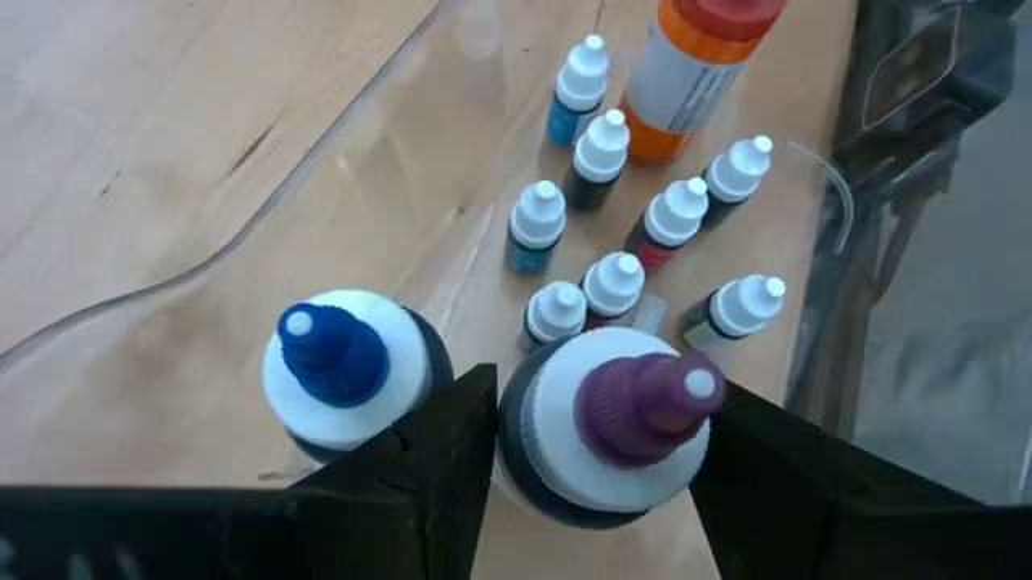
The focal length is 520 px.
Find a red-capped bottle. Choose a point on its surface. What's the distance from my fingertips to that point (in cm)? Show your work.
Where the fingertips would meet: pixel (569, 386), depth ≈ 11.0 cm
Red-capped bottle: pixel (694, 66), depth ≈ 17.1 cm
Ahead = object depth - fingertip depth = 17.1 - 11.0 = 6.1 cm
Right of the fingertips ≈ 4.7 cm
Down from the fingertips ≈ -9.4 cm
Total distance = sqrt(ahead^2 + right^2 + down^2) = sqrt(6.1^2 + 4.7^2 + (-9.4)^2) = 12.2 cm
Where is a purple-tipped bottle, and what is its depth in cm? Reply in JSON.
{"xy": [621, 421], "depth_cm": 6.7}
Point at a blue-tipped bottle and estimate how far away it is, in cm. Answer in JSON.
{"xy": [331, 363], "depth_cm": 7.7}
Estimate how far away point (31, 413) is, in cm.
16.3
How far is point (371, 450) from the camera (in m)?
0.067
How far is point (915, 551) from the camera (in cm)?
4.2
